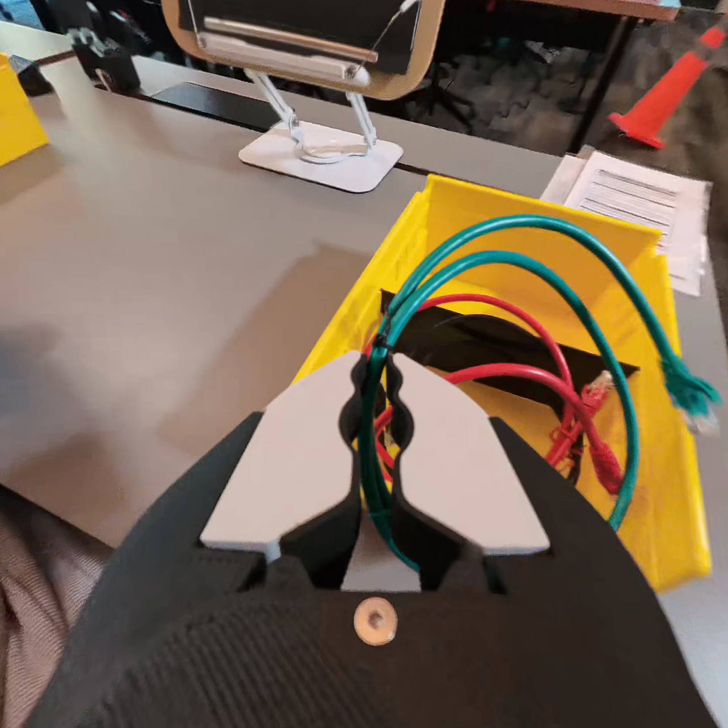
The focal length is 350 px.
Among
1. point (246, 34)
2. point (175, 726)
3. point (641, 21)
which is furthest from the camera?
point (641, 21)

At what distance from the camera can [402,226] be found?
0.297 m

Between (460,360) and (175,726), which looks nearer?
(175,726)

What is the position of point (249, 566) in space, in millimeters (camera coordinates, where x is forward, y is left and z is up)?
(61, 19, -35)

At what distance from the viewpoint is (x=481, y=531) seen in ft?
0.214

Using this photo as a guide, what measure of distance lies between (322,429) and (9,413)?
34.9 cm

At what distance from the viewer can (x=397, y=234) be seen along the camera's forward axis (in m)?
0.291

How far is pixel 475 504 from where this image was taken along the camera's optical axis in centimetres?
7.0

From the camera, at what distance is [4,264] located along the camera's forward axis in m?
0.408

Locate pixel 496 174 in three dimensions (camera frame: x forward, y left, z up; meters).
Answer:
(0.561, -0.211, 0.296)

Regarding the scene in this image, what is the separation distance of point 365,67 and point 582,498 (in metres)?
0.482

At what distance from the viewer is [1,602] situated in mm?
264

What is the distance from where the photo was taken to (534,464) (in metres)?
0.079

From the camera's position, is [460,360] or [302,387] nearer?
[302,387]

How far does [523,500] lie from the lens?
71 millimetres

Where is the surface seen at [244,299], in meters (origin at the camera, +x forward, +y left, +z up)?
(0.385, 0.125, 0.068)

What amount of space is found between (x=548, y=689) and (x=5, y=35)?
1.389 metres

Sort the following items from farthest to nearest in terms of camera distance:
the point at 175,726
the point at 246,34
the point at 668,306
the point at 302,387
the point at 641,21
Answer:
1. the point at 641,21
2. the point at 246,34
3. the point at 668,306
4. the point at 302,387
5. the point at 175,726

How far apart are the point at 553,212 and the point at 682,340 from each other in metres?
0.202

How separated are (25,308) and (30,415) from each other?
13.7 cm

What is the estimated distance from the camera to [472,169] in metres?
0.567

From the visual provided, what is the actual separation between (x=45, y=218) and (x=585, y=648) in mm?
627

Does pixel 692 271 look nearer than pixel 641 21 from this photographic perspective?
Yes
